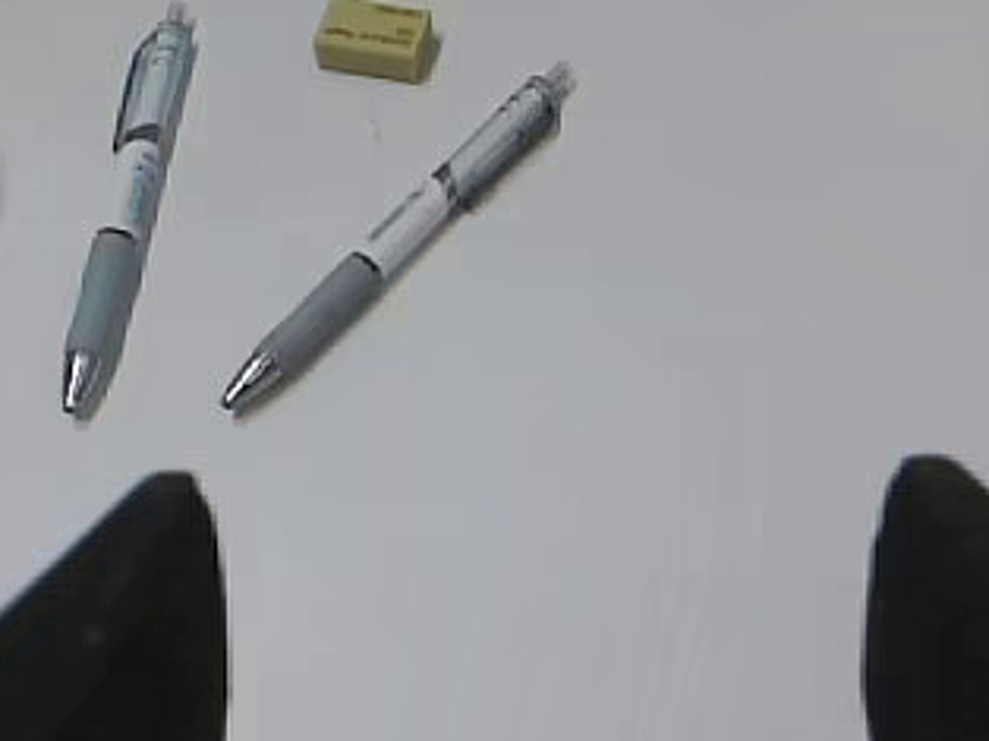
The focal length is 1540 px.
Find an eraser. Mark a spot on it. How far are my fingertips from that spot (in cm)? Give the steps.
Where the fingertips would meet: at (551, 585), depth: about 12.1 cm
Eraser: at (382, 39), depth: about 46.1 cm
Ahead = object depth - fingertip depth = 46.1 - 12.1 = 34.0 cm
Right of the fingertips: about -5.4 cm
Down from the fingertips: about -9.2 cm
Distance = sqrt(ahead^2 + right^2 + down^2) = sqrt(34.0^2 + (-5.4)^2 + (-9.2)^2) = 35.6 cm
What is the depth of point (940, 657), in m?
0.103
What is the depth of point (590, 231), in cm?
42.8
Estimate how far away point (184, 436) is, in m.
0.389
